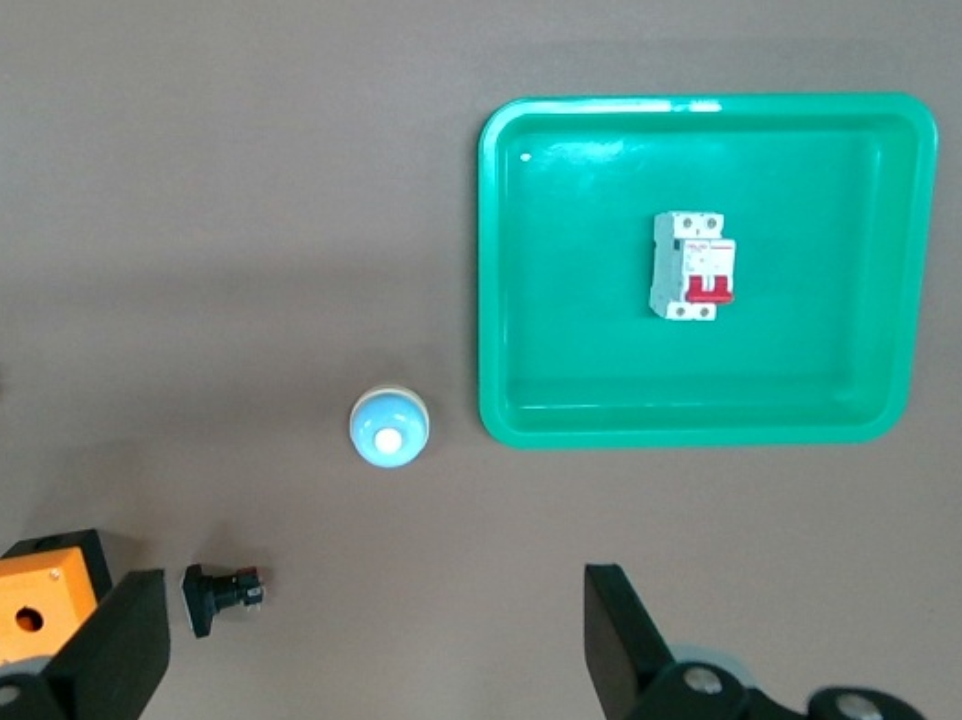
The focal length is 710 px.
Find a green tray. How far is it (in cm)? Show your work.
Location: (818, 180)
Edges: (480, 273), (923, 267)
Apparent span = √((923 - 480)² + (273 - 267)²) = 443 px
True span ≈ 33.4 cm
Depth = focal length × true span / apparent span = 710 × 33.4 / 443 = 53.5 cm
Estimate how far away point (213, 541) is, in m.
0.600
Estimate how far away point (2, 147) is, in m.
0.534
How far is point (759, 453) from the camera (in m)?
0.584
